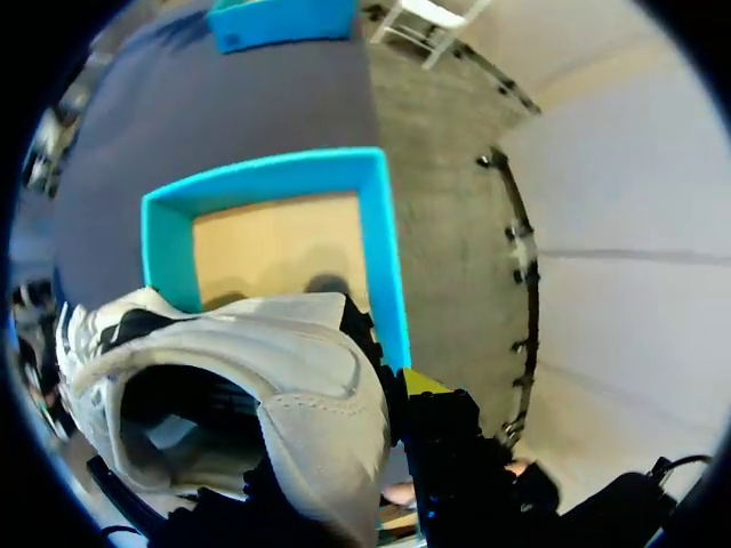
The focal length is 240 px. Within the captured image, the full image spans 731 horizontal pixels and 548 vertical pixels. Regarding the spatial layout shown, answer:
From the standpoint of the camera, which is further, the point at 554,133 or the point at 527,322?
the point at 527,322

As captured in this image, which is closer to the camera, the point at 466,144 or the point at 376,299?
the point at 376,299

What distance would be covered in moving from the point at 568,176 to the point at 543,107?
3.690ft

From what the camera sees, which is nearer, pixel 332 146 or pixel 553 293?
pixel 332 146

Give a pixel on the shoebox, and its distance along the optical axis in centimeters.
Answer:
(377, 227), 29.0 centimeters

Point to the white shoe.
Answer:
[284,377]

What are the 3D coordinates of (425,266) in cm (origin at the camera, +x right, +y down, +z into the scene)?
(24.1, -7.8, 129.5)

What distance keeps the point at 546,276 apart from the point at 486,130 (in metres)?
1.089

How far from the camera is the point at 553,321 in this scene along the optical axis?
1301 mm

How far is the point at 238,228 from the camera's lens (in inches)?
12.77

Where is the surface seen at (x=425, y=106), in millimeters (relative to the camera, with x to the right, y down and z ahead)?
(281, -1108, 1220)

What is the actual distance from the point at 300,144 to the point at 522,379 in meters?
2.036

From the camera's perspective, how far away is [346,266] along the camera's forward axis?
1.232ft

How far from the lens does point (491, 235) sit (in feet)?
4.572

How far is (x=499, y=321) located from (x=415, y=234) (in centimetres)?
83.1

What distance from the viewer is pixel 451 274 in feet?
4.396

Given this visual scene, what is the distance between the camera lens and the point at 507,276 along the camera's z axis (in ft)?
4.766

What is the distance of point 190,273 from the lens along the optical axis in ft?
0.955

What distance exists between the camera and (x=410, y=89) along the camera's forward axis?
118.5cm
